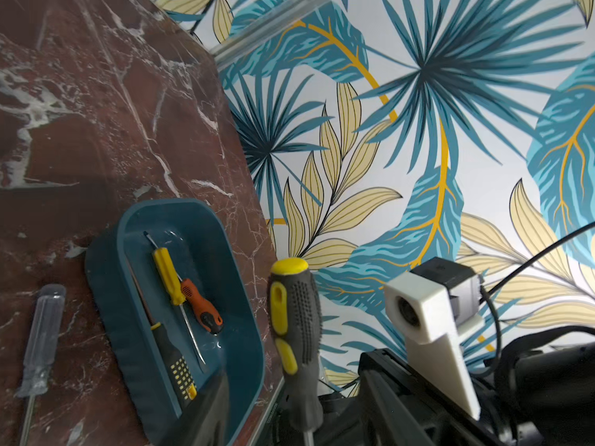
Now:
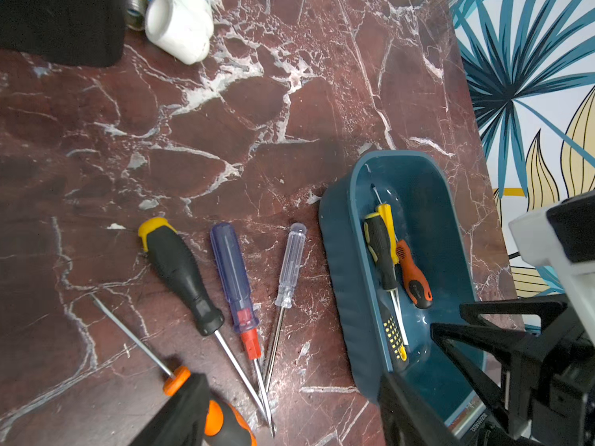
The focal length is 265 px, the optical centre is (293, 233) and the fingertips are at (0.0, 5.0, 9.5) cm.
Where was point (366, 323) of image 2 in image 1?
[151, 375]
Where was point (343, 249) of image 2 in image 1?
[118, 303]
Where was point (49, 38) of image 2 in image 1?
out of view
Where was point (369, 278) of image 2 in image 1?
[148, 330]
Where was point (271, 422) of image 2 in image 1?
out of view
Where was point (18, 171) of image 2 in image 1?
out of view
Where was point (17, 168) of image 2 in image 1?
out of view
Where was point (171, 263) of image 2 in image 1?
out of view
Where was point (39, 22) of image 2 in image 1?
out of view
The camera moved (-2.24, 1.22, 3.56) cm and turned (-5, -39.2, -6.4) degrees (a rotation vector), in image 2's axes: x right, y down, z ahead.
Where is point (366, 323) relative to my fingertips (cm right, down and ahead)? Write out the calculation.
Match in image 1: (151, 375)
Lens distortion: small
With the camera's turn undone = (151, 375) rotated by (5, 39.2, 6.4) degrees = (334, 327)
Shift in x = 334 − 366 = -32 px
Pixels from centre = 334 − 293 = 41 px
Depth = (focal length × move right − pixels from centre × move ahead) / shift = (265 × (-2.24) − 41 × 3.56) / (-32) = (-593.6 − 145.96) / (-32) = -739.56 / (-32) = 23.1 cm
Right of the camera ≈ 6.4 cm
Down from the camera ≈ 7.4 cm
Offset = (right, down, depth) − fingertips = (6.4, 7.4, 23.1) − (0.0, 5.0, 9.5) = (6.4, 2.4, 13.6) cm
Would closing now pinch that exact spot? no
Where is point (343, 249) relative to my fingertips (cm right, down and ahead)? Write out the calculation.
Match in image 1: (118, 303)
Lens distortion: small
With the camera's turn undone = (118, 303) rotated by (5, 39.2, 6.4) degrees = (316, 262)
Shift in x = 316 − 343 = -27 px
Pixels from centre = 316 − 293 = 23 px
Depth = (focal length × move right − pixels from centre × move ahead) / shift = (265 × (-2.24) − 23 × 3.56) / (-27) = (-593.6 − 81.88) / (-27) = -675.48 / (-27) = 25.0 cm
Right of the camera = (x − centre x) × depth / focal length = (343 − 293) × 25.0 / 265 = 4.7 cm
Down from the camera = (y − centre y) × depth / focal length = (249 − 233) × 25.0 / 265 = 1.5 cm
Offset = (right, down, depth) − fingertips = (4.7, 1.5, 25.0) − (0.0, 5.0, 9.5) = (4.7, -3.5, 15.5) cm
Would closing now pinch that exact spot? no
